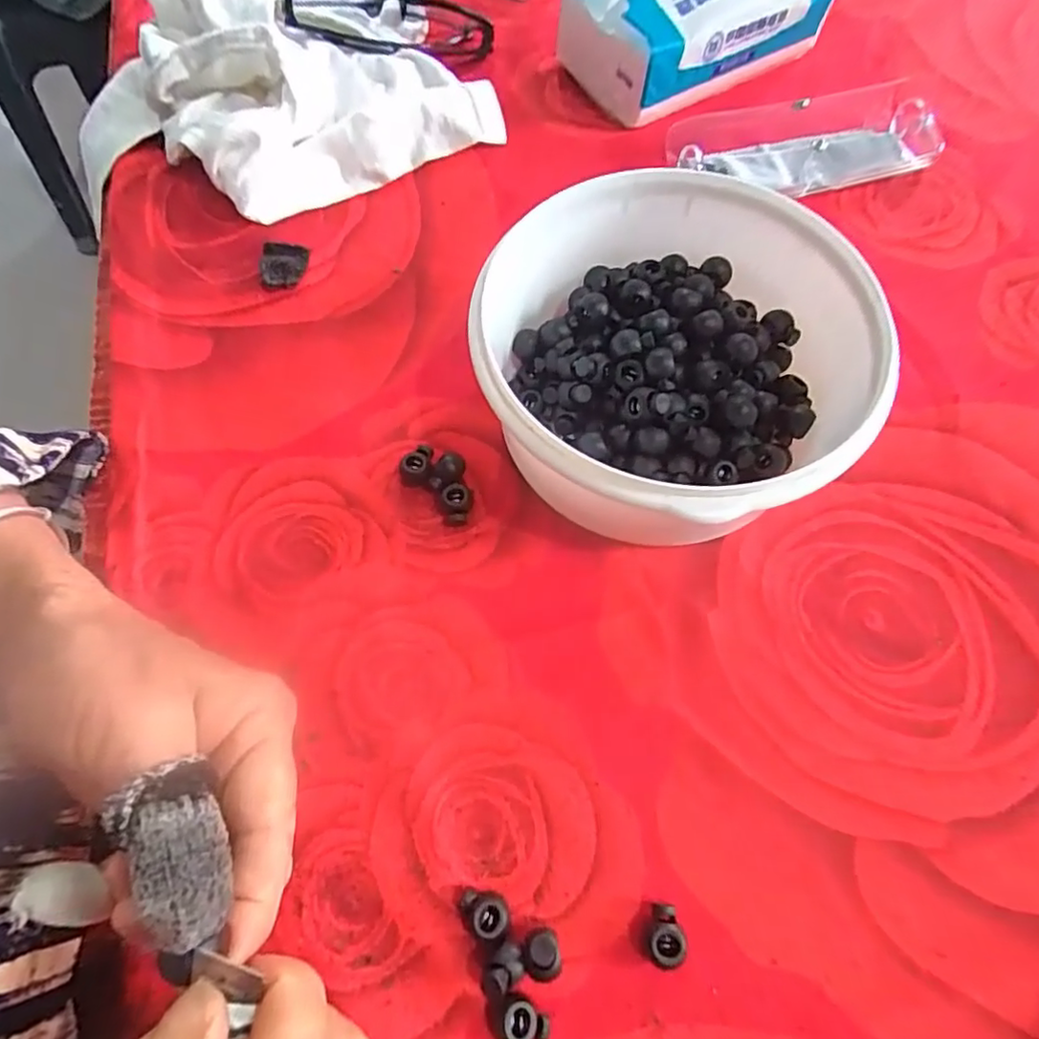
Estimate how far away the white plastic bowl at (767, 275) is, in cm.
26.8
